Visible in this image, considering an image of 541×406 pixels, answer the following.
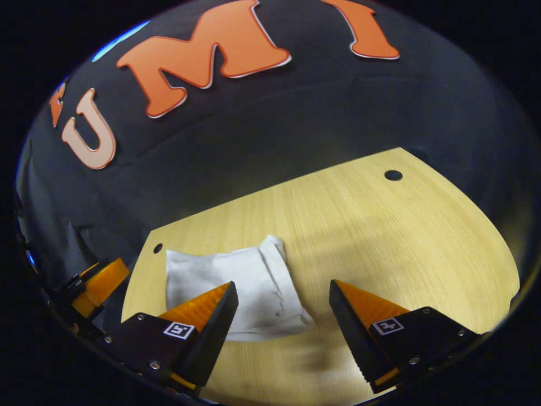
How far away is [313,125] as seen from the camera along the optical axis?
45.9 centimetres

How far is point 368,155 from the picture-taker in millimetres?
554

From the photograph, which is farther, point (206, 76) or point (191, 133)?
point (191, 133)

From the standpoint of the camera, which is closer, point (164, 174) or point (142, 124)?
point (142, 124)

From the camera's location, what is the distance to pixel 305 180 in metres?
0.588

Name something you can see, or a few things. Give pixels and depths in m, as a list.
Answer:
- table (367, 237): 0.331 m

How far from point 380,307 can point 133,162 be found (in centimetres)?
65.8

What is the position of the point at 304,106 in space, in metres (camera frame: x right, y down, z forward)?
(0.086, -0.292, 0.412)

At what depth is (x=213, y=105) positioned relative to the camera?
0.381 m

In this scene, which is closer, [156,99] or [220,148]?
[156,99]

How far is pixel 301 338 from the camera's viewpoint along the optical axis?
220 mm

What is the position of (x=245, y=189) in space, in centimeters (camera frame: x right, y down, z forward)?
(-8.3, -5.1, 60.5)

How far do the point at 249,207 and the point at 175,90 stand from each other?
46.0 cm

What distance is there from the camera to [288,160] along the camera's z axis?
54.8 centimetres

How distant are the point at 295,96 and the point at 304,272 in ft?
1.543

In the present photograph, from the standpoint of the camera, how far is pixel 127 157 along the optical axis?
421mm

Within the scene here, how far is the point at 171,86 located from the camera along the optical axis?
0.996 feet

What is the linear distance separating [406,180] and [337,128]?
26.5cm
